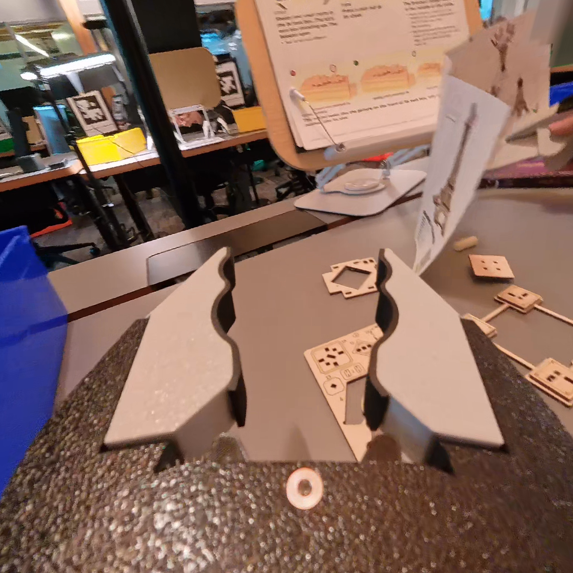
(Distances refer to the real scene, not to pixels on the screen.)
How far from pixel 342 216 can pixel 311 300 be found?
0.693 feet

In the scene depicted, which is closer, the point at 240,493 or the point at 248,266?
the point at 240,493

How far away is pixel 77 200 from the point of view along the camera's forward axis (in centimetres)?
153.5

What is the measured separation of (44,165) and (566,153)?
1.750m

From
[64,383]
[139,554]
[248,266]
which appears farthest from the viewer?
[248,266]

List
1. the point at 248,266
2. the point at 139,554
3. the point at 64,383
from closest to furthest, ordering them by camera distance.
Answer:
the point at 139,554, the point at 64,383, the point at 248,266

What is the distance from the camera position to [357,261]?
33.2 centimetres

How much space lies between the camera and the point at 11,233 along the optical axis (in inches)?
12.43

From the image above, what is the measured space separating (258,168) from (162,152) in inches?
132.98

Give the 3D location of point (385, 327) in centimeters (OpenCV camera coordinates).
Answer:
(3.5, 1.4, 10.2)

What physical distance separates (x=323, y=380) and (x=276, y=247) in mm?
246

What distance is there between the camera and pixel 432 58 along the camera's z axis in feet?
1.290

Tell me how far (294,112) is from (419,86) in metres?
0.181

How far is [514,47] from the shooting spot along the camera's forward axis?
0.321 metres

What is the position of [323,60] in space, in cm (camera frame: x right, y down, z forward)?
(5.0, -28.6, 37.4)

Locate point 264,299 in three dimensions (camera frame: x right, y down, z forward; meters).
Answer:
(-0.020, 0.012, 0.317)

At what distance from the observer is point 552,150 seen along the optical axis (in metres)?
0.311

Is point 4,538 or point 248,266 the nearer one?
point 4,538

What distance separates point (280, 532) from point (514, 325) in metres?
0.249

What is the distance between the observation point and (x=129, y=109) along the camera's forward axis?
5.343 ft

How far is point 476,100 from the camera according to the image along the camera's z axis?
0.169 meters

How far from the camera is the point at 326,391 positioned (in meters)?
0.207

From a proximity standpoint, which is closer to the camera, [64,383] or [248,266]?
[64,383]
